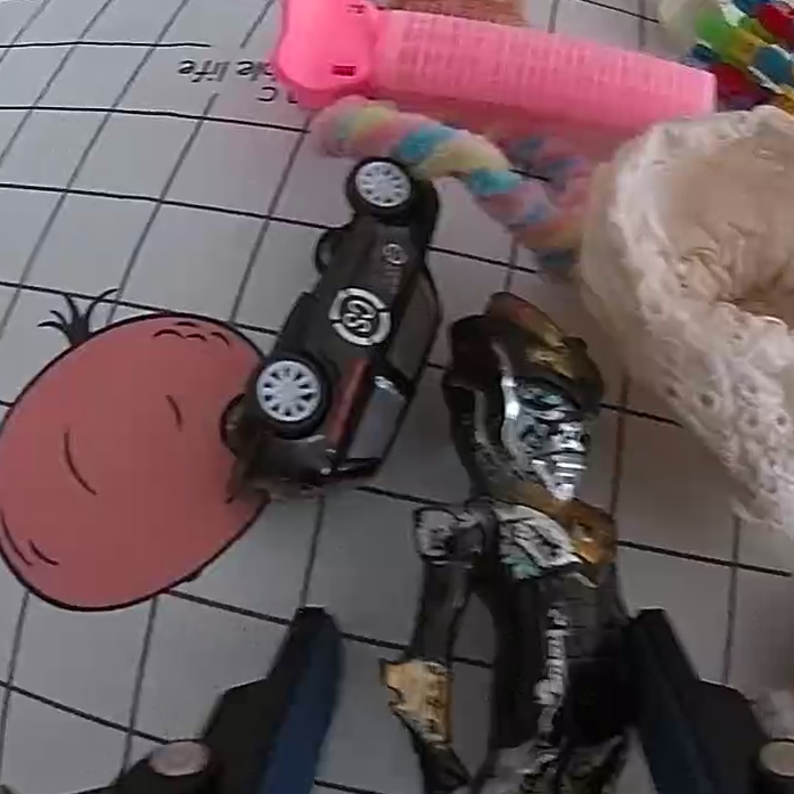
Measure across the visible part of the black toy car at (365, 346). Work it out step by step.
Real span ≈ 2.8 cm
Endpoints: (291, 309), (420, 375)
Apparent span = sqrt((420 - 291)^2 + (375 - 309)^2) = 145 px
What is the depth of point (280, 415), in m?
0.12
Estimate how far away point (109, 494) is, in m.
0.14
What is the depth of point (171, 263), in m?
0.16
